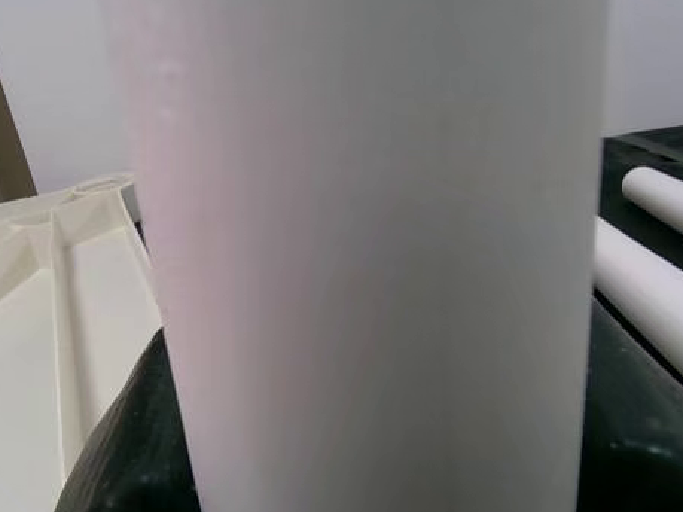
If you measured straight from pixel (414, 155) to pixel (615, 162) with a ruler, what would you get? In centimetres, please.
The distance is about 50.2 centimetres.
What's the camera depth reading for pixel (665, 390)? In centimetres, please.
Somewhere near 6.6 centimetres.
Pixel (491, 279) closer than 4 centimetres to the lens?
no
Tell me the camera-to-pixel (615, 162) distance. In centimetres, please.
It's 49.9 centimetres away.
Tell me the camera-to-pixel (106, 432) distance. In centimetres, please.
6.3 centimetres or so.
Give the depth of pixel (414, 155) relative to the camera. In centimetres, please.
Looks like 5.1 centimetres.
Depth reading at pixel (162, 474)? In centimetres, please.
It's 5.7 centimetres away.
